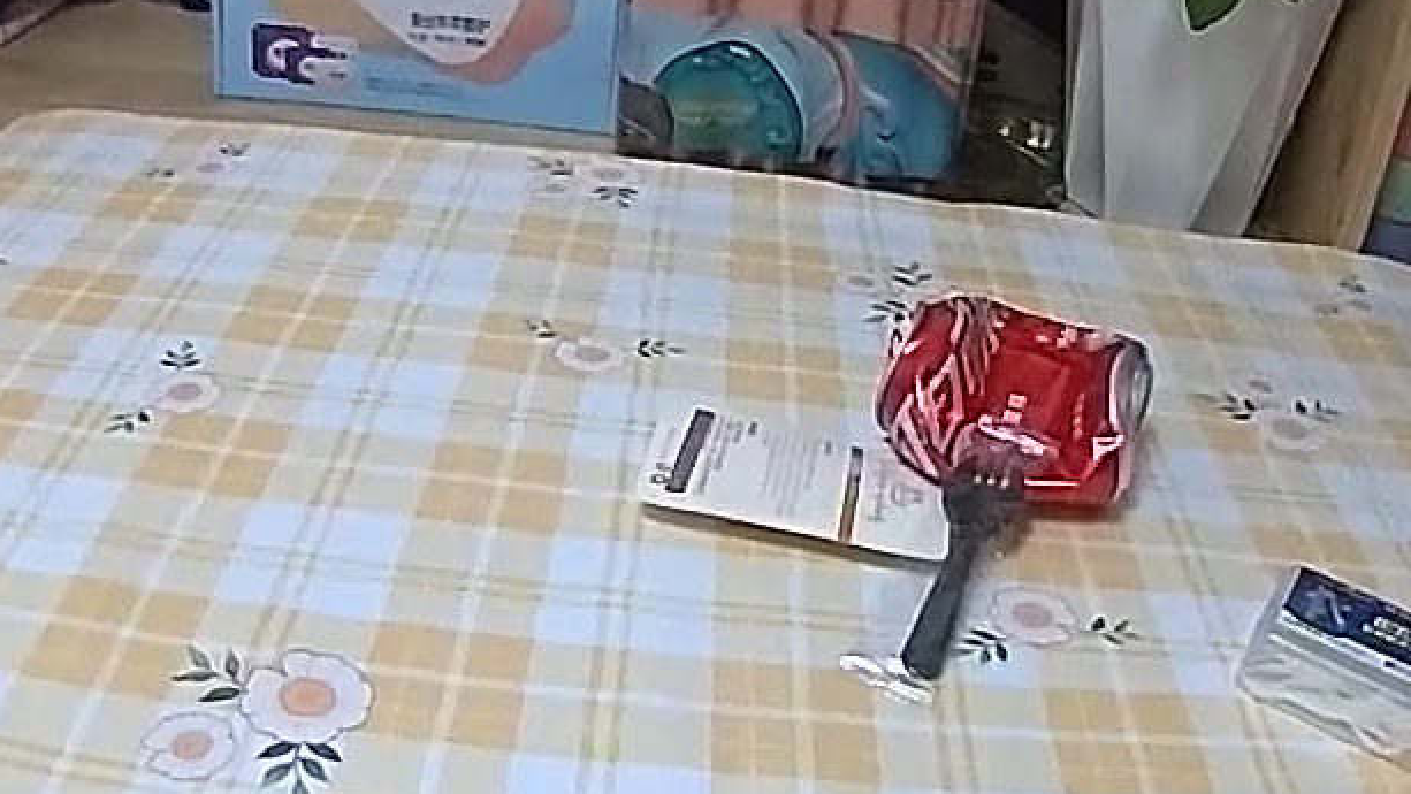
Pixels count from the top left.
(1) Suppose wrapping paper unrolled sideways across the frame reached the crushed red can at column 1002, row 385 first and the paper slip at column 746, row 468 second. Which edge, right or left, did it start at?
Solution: right
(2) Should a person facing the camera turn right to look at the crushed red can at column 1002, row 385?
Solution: no
